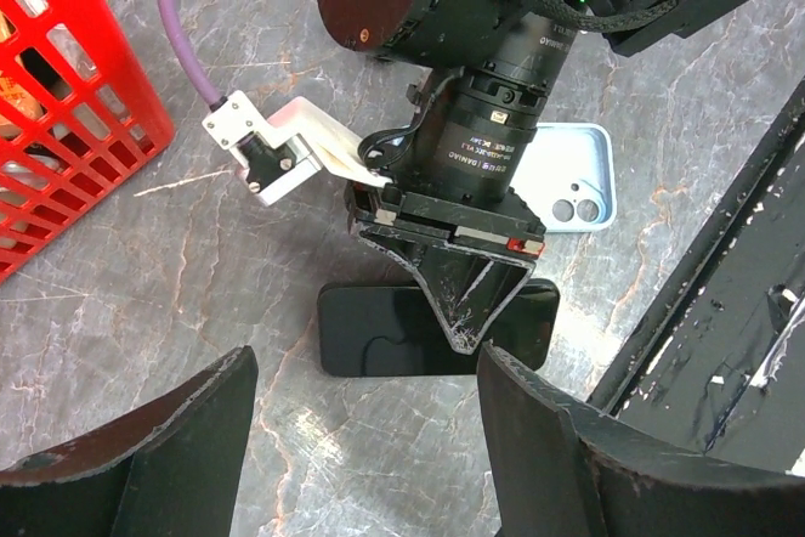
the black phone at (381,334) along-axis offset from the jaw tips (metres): 0.113
